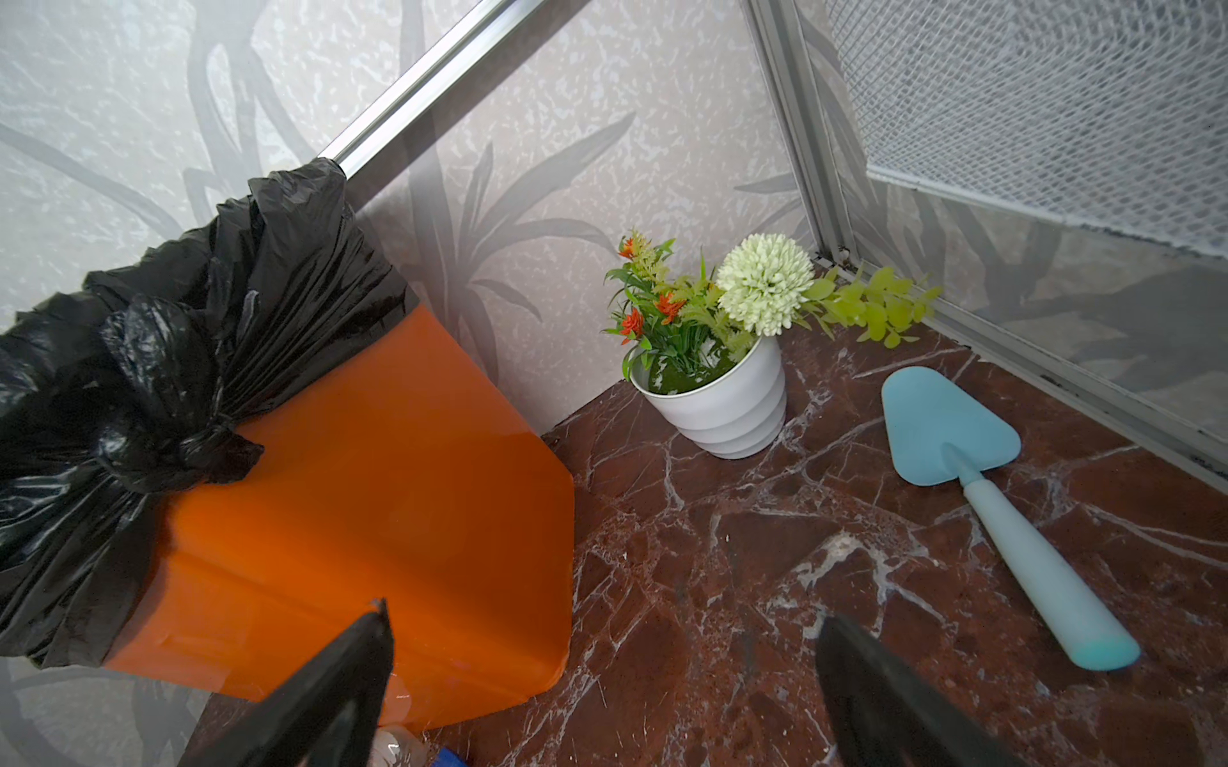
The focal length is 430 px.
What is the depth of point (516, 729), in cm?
37.1
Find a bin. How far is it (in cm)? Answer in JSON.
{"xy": [407, 499], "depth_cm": 29.1}
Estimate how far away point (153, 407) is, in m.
0.17
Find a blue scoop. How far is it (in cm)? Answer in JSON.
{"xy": [948, 440], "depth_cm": 31.5}
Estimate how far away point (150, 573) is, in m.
0.21
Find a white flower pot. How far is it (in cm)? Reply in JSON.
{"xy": [731, 413], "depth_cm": 35.3}
